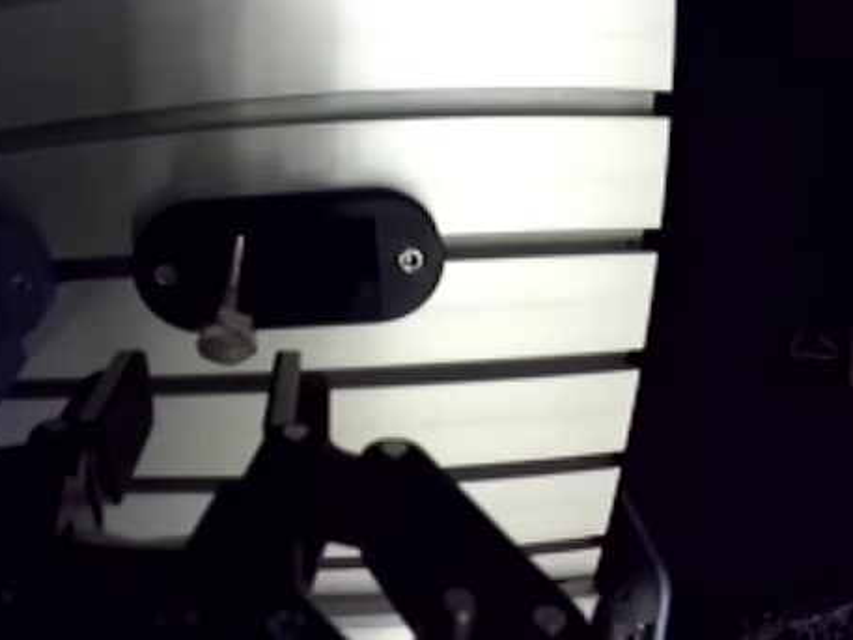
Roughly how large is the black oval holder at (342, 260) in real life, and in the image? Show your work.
Real size ≈ 10.3 cm
Opposite edges: (133, 270), (444, 251)
Size in the image = √((444 − 133)² + (270 − 251)²) = 312 px
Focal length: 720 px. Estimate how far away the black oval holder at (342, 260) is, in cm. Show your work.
Distance = focal length × real size / size in the image = 720 × 10.3 / 312 = 23.8 cm
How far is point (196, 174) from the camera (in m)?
0.229
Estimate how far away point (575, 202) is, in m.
0.233
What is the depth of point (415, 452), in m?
0.129
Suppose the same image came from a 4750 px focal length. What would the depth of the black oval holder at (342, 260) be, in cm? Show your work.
Distance = focal length × real size / size in the image = 4750 × 10.3 / 312 = 156.8 cm
